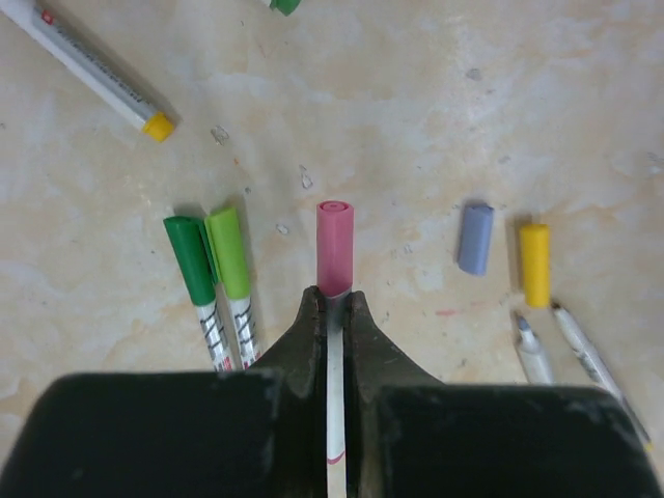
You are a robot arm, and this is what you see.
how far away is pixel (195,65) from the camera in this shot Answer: 15.2 centimeters.
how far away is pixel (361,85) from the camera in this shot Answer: 15.8 centimeters.
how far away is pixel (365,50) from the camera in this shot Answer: 15.3 centimeters.
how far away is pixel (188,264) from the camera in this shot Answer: 17.2 centimeters.
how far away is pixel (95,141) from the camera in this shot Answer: 16.0 centimeters.
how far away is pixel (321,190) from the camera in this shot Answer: 17.4 centimeters.
